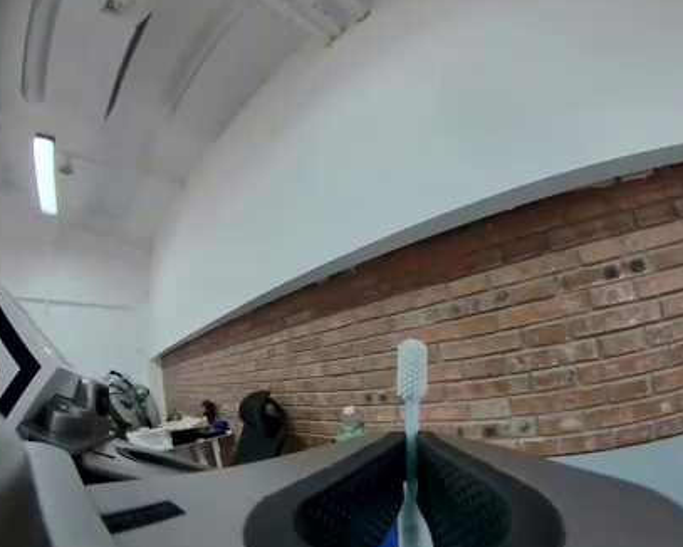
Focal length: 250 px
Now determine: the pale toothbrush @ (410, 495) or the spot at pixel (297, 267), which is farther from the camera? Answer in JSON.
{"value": "spot at pixel (297, 267)"}
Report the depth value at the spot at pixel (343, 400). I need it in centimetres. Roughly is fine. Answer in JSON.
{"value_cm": 92}
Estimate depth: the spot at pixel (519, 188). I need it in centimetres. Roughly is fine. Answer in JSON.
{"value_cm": 50}
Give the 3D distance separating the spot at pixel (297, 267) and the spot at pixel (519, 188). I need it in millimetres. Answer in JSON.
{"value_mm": 786}
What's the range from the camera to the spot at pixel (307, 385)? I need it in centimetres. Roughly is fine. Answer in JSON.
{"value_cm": 107}
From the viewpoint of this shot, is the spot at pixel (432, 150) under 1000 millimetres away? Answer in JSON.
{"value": true}
